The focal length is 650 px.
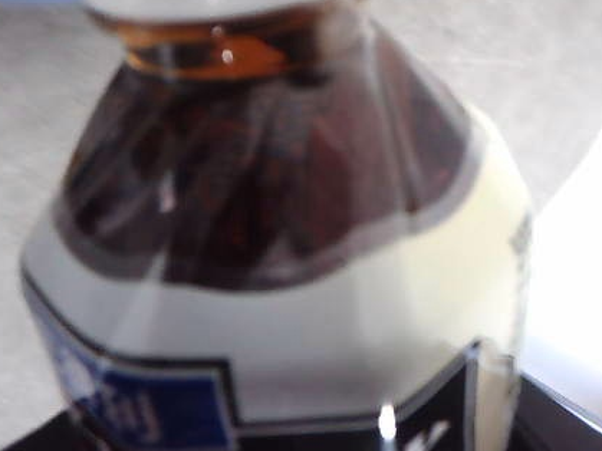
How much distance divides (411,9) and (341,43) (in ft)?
0.73

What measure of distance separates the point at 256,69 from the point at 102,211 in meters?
0.04

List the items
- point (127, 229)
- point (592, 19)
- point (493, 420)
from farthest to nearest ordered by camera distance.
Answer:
1. point (592, 19)
2. point (493, 420)
3. point (127, 229)

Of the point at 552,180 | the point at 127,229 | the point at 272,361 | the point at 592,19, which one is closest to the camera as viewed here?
the point at 272,361

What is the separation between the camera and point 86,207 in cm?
8.0

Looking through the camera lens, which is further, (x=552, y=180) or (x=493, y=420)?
(x=552, y=180)

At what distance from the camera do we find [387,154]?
0.442 ft

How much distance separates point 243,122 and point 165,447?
1.68 inches

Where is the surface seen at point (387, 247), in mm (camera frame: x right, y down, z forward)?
(14, 3, 102)

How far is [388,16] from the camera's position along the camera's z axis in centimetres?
33.5

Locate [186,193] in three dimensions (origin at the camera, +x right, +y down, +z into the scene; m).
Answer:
(-0.013, -0.004, 0.073)

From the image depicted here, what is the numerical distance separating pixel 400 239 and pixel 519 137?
464 millimetres

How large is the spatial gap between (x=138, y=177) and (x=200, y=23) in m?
0.04

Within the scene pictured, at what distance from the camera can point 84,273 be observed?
0.07 m

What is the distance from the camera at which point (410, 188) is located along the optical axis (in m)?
0.14

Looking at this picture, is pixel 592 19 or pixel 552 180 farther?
pixel 552 180

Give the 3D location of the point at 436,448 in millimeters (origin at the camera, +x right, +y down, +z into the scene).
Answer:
(13, 21, 63)

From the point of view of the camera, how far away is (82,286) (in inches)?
2.62

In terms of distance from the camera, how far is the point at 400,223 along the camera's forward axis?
0.12m

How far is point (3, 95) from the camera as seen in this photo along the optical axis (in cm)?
20.8

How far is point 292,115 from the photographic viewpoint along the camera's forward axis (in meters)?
0.10

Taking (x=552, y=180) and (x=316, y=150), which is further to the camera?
(x=552, y=180)
